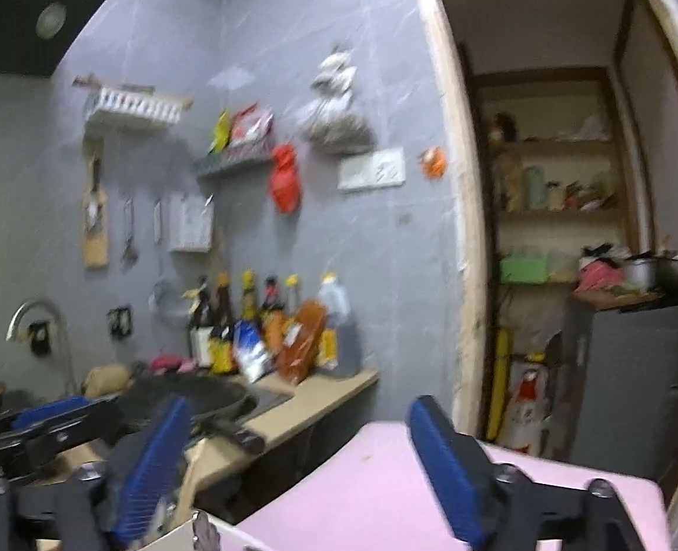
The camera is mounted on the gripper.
point <161, 37> compared to point <219, 95>, nearer ... Point <161, 37>
depth at point <176, 391> ... 0.620 m
point <331, 33> depth (from camera) ... 0.903 m
point <273, 197> camera range ... 0.957 m
point <43, 375> depth ... 0.619 m
point <380, 321> depth value ... 0.902 m
point <273, 197> distance from point <331, 33> ... 0.539 m
